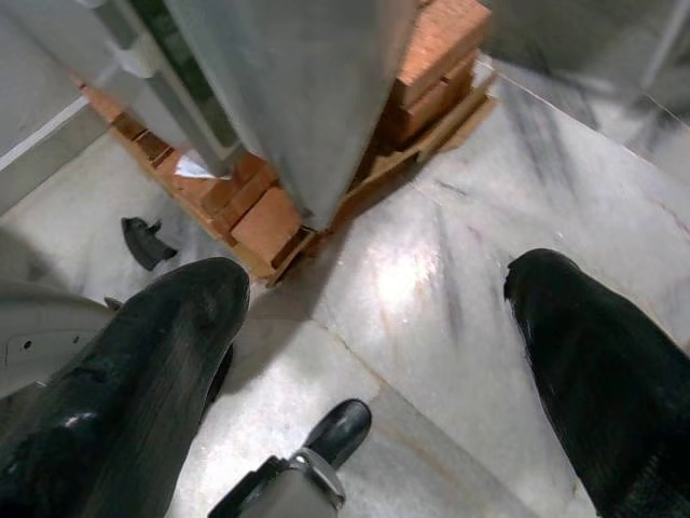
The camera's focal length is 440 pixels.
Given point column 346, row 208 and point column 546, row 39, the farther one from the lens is point column 546, row 39.
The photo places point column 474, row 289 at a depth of 72.2 centimetres.
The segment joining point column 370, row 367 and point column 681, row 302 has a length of 51.5 centimetres.
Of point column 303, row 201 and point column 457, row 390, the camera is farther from point column 457, row 390.
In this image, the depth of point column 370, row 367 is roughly 69.3 centimetres.
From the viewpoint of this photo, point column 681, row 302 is 69.7 centimetres away.
